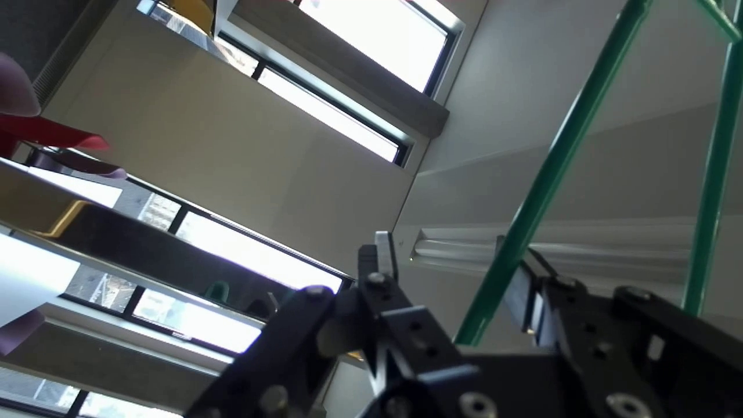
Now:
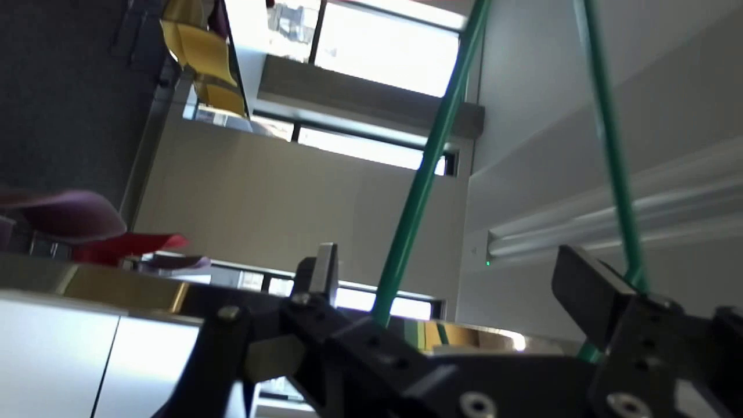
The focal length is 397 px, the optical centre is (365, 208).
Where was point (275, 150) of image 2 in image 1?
[231, 81]
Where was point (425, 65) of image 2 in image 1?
[408, 49]
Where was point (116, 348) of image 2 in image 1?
out of view
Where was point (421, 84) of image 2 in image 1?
[397, 67]
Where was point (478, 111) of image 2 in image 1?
[443, 114]
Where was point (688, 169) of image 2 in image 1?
[614, 231]
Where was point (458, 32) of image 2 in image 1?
[448, 32]
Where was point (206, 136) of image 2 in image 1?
[157, 39]
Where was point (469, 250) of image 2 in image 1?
[395, 242]
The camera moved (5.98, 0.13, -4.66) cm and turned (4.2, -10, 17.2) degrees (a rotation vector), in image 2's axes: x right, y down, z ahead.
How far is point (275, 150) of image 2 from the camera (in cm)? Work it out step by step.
Match in image 1: (231, 81)
Lens distortion: small
Corrected for the turn = (231, 81) rotated by (-4.2, 10, -17.2) degrees = (280, 149)
Parallax in x = 280 − 275 = 5 px, too small to triangulate
Estimated depth ≈ 358.9 cm
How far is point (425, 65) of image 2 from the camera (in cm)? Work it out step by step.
Match in image 1: (408, 49)
Lens distortion: small
Corrected for the turn = (408, 49) rotated by (-4.2, 10, -17.2) degrees = (432, 62)
Parallax in x = 432 − 425 = 7 px, too small to triangulate
Estimated depth ≈ 440.9 cm
